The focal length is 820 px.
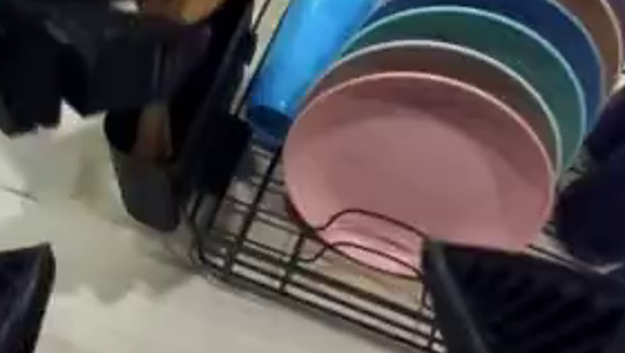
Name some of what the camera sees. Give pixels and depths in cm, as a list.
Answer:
- rack (284, 271): 59.5 cm

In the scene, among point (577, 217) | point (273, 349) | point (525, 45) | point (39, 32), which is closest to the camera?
point (39, 32)

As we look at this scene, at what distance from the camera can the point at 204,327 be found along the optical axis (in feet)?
1.84

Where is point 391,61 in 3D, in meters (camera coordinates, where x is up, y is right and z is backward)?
(0.072, 0.048, -0.517)

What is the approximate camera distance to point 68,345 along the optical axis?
0.54 meters

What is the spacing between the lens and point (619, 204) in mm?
588

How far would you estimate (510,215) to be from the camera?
1.839ft

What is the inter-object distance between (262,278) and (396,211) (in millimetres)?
107

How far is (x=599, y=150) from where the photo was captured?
2.169ft

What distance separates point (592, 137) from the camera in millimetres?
665

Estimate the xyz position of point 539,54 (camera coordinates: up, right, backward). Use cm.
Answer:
(7.5, 13.8, -52.2)

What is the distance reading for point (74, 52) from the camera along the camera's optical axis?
1.084ft

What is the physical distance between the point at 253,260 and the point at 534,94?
22.4 centimetres

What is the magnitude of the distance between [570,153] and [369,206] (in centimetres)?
13.6

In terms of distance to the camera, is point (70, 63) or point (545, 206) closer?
point (70, 63)

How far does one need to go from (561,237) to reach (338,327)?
193 mm

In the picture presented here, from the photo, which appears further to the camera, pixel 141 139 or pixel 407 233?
pixel 407 233

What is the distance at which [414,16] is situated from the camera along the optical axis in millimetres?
522
